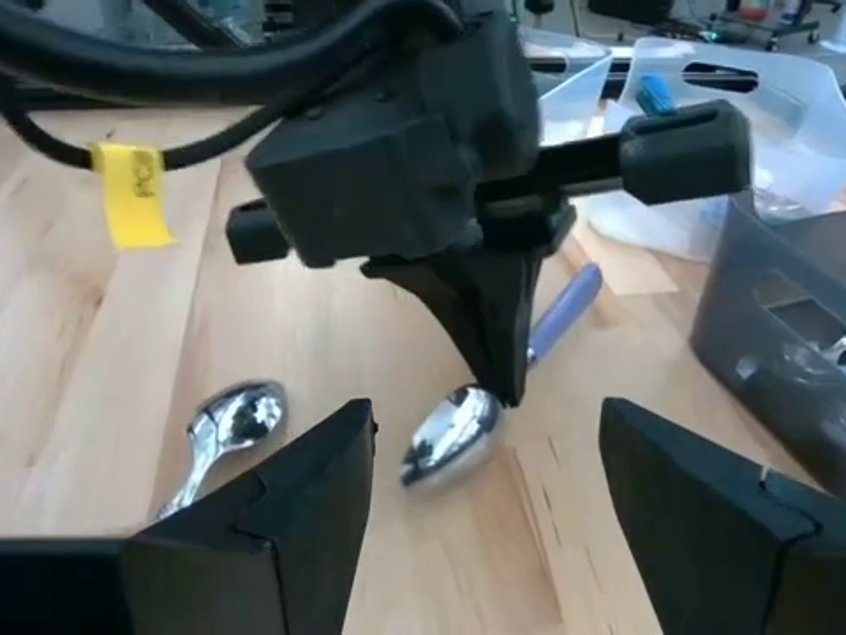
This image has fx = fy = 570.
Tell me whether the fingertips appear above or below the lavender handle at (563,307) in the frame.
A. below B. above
A
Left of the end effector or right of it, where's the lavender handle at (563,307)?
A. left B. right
B
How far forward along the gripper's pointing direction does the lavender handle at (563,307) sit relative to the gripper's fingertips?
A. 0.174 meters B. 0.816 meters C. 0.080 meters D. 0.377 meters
A
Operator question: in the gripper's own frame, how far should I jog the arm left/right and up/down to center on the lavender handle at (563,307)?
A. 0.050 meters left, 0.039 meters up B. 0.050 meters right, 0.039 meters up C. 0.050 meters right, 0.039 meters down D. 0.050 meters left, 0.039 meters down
C
